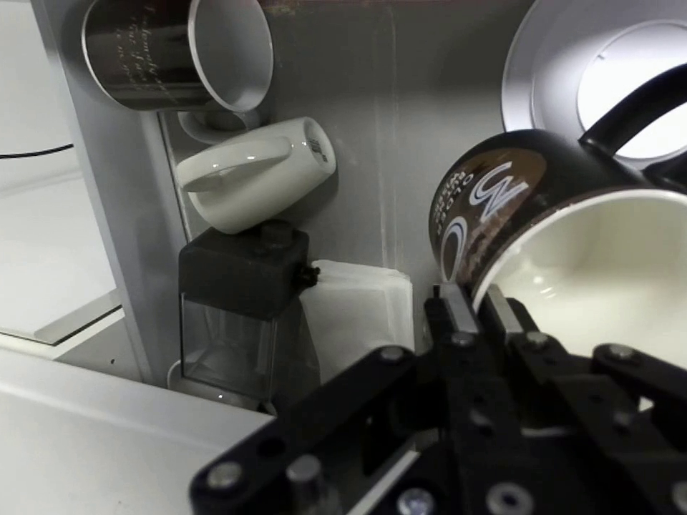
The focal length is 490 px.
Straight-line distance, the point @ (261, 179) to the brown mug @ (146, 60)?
Approximately 4.2 inches.
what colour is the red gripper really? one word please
black
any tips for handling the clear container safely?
grip it gently around its sides and keep it steady so the dark top doesn't get knocked.
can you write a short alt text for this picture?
a robot gripper reaches into a grey drawer holding mugs, a white round dish and a clear container.
